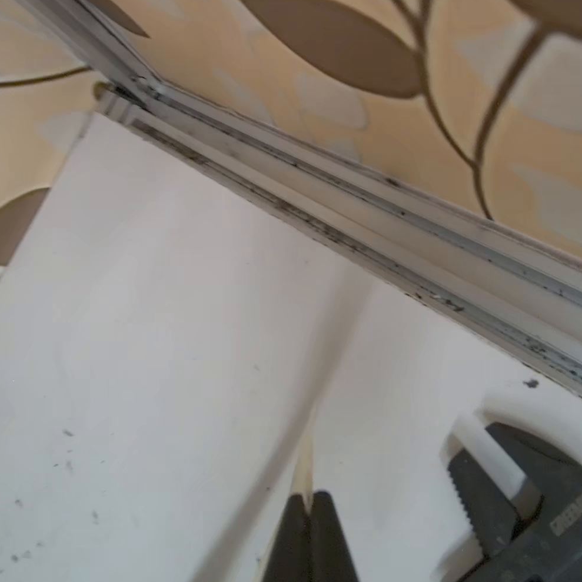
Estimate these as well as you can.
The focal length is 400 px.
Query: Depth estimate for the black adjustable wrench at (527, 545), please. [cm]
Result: That's 16.7 cm.
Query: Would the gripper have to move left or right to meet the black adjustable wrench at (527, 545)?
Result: Right, no doubt.
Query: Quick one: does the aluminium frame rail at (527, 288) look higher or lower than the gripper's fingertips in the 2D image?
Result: The aluminium frame rail at (527, 288) is higher in the 2D image.
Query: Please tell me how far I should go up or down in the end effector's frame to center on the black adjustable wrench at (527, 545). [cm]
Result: You'd move 7.8 cm down.
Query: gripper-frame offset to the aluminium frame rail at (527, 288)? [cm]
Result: Shift 13.8 cm right, 2.2 cm down and 15.6 cm forward.
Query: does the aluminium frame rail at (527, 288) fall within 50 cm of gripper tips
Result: Yes.
